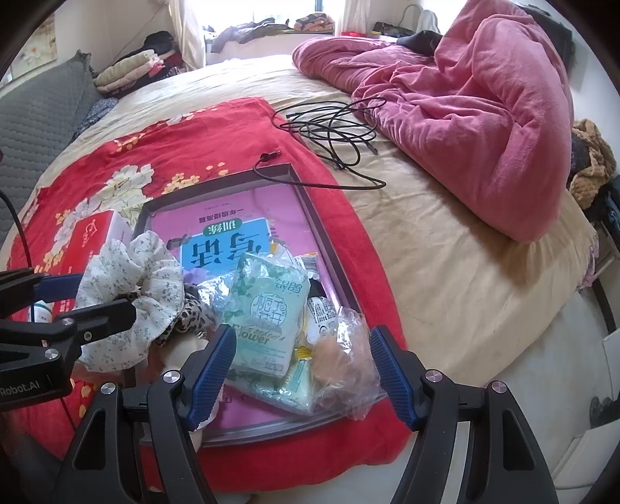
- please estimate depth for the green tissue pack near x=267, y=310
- approximately 15.5 cm
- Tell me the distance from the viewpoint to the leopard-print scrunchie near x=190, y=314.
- approximately 15.4 cm
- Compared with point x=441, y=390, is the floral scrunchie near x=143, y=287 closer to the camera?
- no
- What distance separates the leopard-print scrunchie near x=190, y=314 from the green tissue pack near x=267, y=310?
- approximately 5.7 cm
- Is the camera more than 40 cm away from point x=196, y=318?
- no
